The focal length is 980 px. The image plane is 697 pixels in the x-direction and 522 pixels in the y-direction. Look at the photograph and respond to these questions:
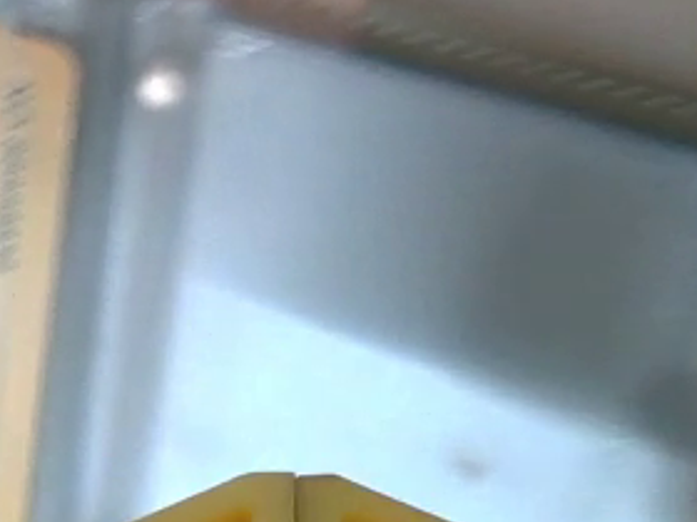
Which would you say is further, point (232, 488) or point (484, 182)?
point (484, 182)

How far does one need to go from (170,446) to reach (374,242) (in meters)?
0.042

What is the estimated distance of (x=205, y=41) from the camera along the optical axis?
109 millimetres

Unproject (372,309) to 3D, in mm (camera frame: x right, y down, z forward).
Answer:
(3, 5, 114)

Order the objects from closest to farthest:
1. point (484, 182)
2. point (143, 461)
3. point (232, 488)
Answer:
point (232, 488) → point (484, 182) → point (143, 461)

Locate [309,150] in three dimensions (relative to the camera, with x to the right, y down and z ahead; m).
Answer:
(-0.004, -0.012, 0.108)

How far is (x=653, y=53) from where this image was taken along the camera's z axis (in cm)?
10.0

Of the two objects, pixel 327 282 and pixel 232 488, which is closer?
pixel 232 488

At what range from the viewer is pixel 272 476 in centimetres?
9.1

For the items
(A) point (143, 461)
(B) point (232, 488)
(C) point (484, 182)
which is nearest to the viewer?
(B) point (232, 488)

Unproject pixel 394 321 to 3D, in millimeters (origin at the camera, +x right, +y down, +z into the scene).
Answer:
(5, 7, 114)

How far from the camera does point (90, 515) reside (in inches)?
5.34

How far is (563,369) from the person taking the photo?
11.5 cm

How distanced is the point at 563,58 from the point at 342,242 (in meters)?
0.031

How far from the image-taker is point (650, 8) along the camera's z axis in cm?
9.8

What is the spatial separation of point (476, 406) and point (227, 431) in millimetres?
32

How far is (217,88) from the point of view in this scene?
107mm

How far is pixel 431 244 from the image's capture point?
11.0cm

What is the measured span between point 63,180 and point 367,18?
3.9 centimetres

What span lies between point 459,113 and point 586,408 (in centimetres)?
3.8

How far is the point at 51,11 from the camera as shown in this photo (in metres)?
0.104

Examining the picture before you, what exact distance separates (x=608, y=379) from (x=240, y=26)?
0.058m
